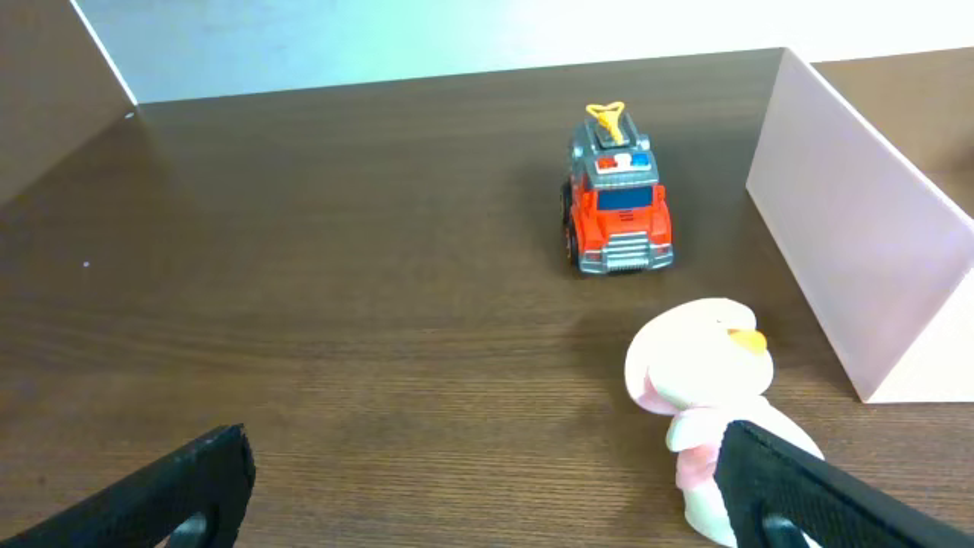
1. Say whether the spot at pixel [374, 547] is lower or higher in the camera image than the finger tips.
Lower
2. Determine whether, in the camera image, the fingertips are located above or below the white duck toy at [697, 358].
Below
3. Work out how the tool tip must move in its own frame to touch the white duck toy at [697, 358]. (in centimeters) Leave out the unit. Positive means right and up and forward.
9.1, -5.5, 10.6
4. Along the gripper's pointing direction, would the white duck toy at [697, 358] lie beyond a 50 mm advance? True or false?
True
